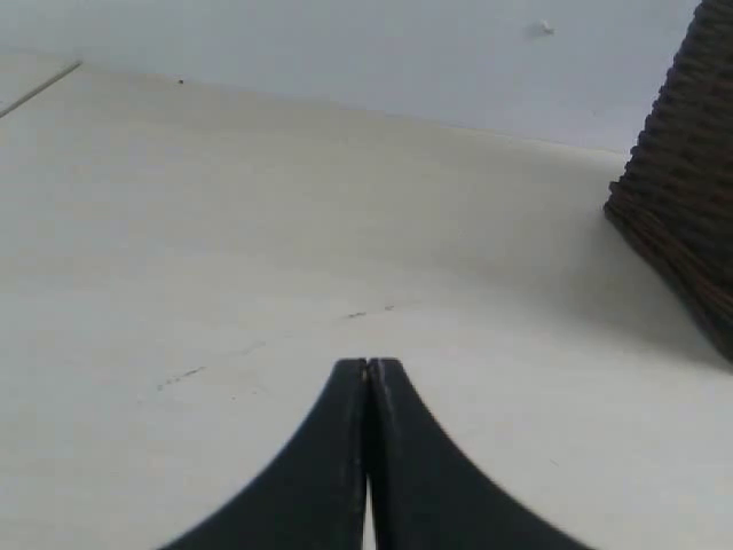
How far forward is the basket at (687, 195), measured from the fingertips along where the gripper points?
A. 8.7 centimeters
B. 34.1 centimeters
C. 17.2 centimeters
B
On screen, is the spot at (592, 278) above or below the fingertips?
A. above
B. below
A
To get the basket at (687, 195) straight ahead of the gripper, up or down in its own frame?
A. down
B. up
A
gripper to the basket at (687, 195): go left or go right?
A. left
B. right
B
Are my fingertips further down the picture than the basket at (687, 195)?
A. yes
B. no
A
